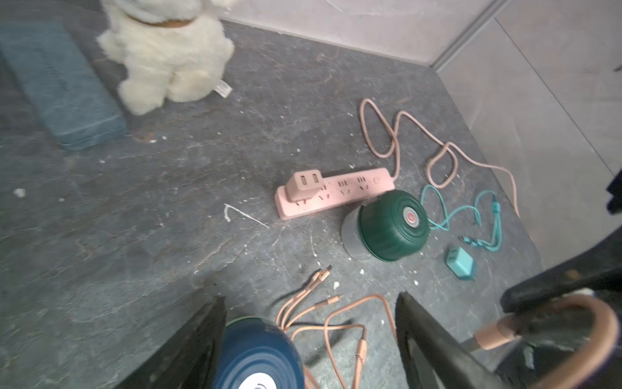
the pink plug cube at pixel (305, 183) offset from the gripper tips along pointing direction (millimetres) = 193
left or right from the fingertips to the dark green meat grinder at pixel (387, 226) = right
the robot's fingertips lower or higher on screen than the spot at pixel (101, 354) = higher
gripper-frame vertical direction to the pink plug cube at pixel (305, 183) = down
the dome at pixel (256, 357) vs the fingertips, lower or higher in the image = lower
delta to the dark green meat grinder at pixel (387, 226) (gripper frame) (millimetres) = 96 right, 74 down and 156 forward
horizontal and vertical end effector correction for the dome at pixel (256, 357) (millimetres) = 40 left and 91 down
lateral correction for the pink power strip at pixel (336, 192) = right
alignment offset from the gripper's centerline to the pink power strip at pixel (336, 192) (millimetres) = 42 right and 80 down
